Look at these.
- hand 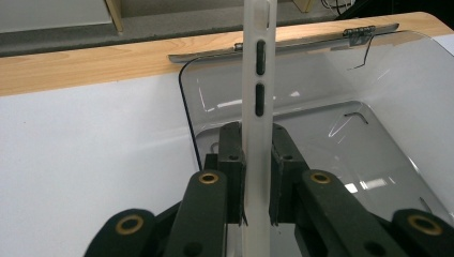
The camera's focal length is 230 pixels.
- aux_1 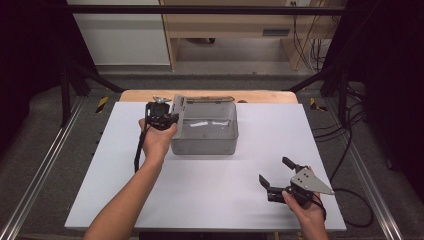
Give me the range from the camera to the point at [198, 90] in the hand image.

8.1 inches

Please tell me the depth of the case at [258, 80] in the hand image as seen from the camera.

3.3 inches

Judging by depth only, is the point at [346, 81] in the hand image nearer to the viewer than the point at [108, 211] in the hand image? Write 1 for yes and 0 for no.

0

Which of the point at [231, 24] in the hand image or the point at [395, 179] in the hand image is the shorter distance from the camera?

the point at [395, 179] in the hand image

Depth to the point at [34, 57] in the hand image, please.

12.8 inches

